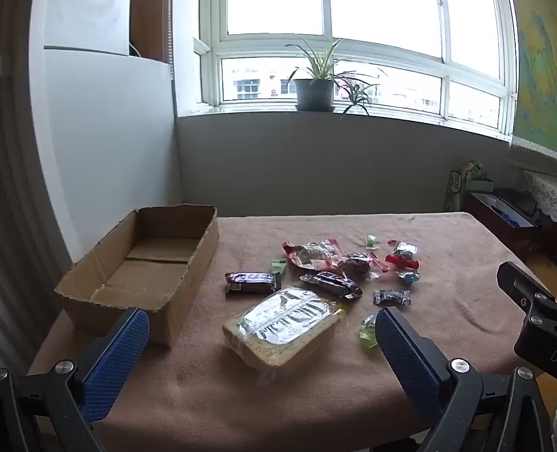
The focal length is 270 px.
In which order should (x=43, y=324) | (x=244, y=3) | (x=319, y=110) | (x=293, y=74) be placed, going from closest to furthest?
(x=43, y=324) < (x=293, y=74) < (x=319, y=110) < (x=244, y=3)

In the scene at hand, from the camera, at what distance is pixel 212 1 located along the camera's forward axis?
46.84 inches

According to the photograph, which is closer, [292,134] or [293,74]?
[293,74]

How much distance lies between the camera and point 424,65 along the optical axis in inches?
56.11

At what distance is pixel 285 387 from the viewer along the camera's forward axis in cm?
23.0

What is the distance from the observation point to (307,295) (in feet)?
1.007

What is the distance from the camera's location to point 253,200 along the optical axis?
3.342ft

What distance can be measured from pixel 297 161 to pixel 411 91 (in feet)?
4.133

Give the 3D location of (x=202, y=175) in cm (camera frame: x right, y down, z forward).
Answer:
(-28.0, -18.8, 96.7)

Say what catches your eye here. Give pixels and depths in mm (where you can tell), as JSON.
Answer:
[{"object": "open cardboard box", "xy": [145, 268], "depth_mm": 394}, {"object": "green candy", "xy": [369, 331]}, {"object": "table", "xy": [443, 334], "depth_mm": 275}, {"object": "small dark sachet", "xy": [392, 297], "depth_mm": 330}, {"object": "large clear-wrapped cracker pack", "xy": [283, 331]}]

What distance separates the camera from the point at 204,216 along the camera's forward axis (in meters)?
0.464

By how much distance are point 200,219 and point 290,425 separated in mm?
366

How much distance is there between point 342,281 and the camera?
1.144 ft

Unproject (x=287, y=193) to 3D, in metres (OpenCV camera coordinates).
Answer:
(0.034, -0.123, 1.013)

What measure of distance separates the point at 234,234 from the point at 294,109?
609 millimetres

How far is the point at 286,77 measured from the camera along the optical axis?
4.994 ft

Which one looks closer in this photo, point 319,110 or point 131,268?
point 131,268

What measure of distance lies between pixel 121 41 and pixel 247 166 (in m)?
0.614
